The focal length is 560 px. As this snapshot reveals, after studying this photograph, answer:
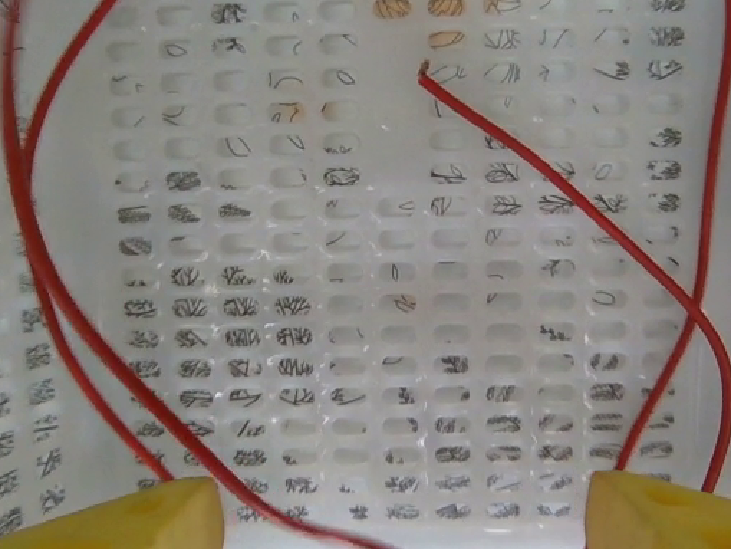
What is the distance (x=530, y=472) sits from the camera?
6.71 inches

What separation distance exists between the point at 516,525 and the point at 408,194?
0.356 ft

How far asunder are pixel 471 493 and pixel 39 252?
14.6 cm

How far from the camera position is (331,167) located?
0.549ft

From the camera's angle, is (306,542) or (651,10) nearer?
(651,10)

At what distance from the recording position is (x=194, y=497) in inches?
3.28

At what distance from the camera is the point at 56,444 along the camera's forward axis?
0.543ft

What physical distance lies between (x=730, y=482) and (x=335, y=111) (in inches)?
6.37

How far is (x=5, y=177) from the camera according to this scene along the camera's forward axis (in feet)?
0.501

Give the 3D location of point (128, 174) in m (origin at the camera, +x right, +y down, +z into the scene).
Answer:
(-0.071, -0.030, 0.172)

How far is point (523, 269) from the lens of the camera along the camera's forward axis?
16.6 centimetres

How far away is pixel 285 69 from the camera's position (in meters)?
0.166

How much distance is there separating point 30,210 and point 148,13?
2.58 inches

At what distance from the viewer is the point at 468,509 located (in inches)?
6.82

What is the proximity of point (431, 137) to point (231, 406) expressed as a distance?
0.102 meters

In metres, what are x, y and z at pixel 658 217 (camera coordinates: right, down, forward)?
(0.087, -0.017, 0.161)

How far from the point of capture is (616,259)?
163 millimetres

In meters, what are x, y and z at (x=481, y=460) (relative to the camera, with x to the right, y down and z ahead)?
(0.036, 0.058, 0.172)

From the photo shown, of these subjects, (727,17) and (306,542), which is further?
(306,542)

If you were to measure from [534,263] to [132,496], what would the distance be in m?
0.123
